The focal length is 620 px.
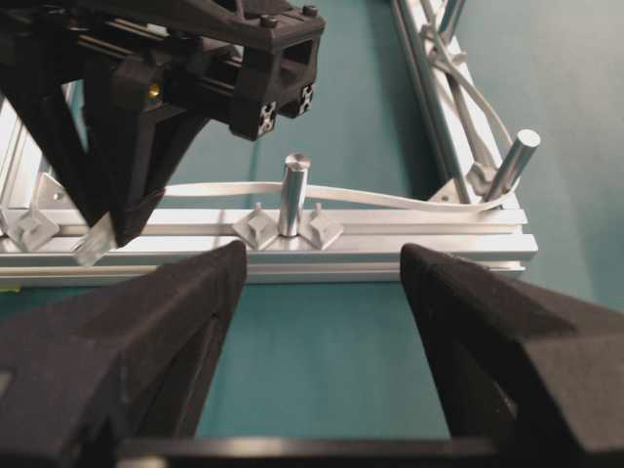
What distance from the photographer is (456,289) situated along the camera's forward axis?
12.1 cm

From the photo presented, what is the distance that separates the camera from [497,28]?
1.750ft

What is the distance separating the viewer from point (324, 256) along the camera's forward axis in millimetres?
330

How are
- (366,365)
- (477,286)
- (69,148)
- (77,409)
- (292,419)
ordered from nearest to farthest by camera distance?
(77,409)
(477,286)
(69,148)
(292,419)
(366,365)

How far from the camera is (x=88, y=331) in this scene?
92mm

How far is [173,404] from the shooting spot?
0.413ft

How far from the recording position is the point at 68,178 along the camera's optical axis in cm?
22.1

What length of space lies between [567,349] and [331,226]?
24.5cm

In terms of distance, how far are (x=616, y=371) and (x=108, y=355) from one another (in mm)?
72

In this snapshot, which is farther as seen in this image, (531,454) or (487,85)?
(487,85)

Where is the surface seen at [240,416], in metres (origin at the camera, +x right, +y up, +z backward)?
(-0.029, -0.090, -0.299)

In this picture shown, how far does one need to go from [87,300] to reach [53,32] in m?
0.122

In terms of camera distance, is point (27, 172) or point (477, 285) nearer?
point (477, 285)

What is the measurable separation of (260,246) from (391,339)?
0.284ft

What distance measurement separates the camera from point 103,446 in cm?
8.3

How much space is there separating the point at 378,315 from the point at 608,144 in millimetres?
242

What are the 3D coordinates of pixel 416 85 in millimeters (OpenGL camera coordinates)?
(85, 107, -455)

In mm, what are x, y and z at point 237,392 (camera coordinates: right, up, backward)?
(-31, -80, -306)

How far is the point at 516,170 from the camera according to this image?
33.7 cm

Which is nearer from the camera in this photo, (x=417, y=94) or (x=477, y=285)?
(x=477, y=285)

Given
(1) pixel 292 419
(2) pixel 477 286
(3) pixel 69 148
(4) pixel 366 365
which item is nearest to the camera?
(2) pixel 477 286

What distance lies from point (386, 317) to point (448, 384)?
0.697ft

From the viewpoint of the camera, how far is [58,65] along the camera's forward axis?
0.655ft
